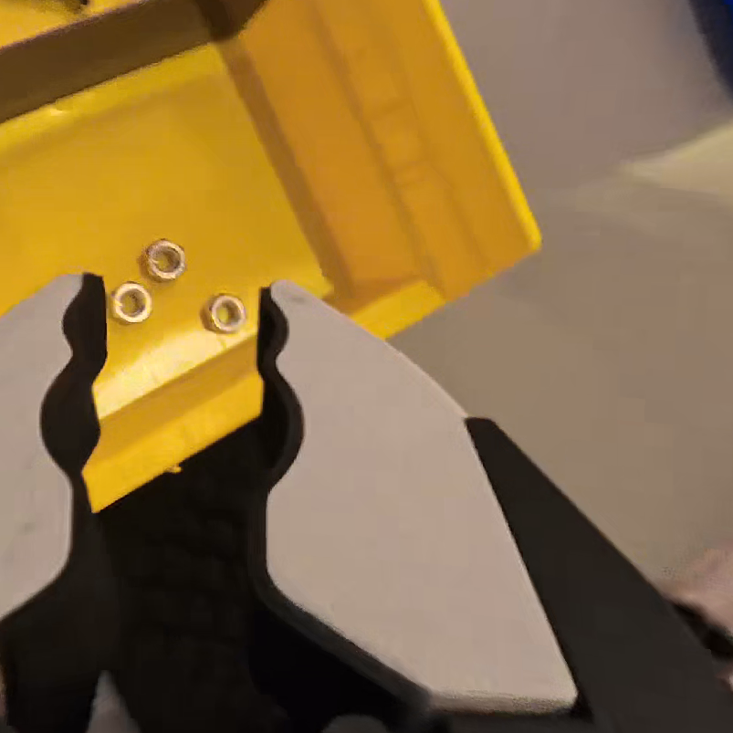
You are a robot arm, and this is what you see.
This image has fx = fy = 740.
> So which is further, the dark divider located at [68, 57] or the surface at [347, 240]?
surface at [347, 240]
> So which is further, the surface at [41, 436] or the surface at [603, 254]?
surface at [603, 254]
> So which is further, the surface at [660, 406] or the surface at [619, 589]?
surface at [660, 406]
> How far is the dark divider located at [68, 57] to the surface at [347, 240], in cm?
15.1
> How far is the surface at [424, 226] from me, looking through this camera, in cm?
31.2
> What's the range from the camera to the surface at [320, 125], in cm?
32.3
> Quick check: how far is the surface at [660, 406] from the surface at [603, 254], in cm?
9.1
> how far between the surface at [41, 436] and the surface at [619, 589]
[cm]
6.4
